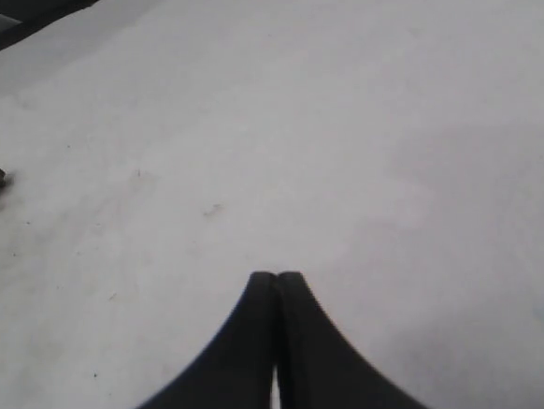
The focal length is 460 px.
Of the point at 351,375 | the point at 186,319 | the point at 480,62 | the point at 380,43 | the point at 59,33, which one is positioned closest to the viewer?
the point at 351,375

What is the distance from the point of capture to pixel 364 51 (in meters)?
0.31

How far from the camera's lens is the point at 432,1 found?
0.31m

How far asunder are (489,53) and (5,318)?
1.054ft

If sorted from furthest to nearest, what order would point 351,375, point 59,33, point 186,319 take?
point 59,33 > point 186,319 > point 351,375

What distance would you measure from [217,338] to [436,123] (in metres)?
0.21

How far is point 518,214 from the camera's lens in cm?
20.8

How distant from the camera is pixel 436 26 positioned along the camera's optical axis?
0.30 metres

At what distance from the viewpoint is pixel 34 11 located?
56.9 cm

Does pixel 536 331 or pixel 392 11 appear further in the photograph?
pixel 392 11

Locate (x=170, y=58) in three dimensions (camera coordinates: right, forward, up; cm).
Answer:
(-8.4, 37.7, 12.1)

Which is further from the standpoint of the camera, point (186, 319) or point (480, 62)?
point (480, 62)

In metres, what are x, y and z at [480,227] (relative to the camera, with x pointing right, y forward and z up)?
(0.095, 0.210, -0.011)

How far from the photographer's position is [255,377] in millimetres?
73

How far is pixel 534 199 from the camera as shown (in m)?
0.21

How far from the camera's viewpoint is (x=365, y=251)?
0.22 meters

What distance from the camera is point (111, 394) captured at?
0.22 meters

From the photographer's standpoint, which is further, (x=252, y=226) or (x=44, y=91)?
(x=44, y=91)

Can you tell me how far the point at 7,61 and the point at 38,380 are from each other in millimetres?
357

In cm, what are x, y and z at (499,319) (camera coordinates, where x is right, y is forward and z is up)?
(9.1, 18.6, -4.6)

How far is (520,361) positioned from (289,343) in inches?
5.16

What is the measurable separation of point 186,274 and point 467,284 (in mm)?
138

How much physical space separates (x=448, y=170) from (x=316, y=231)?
0.07 meters
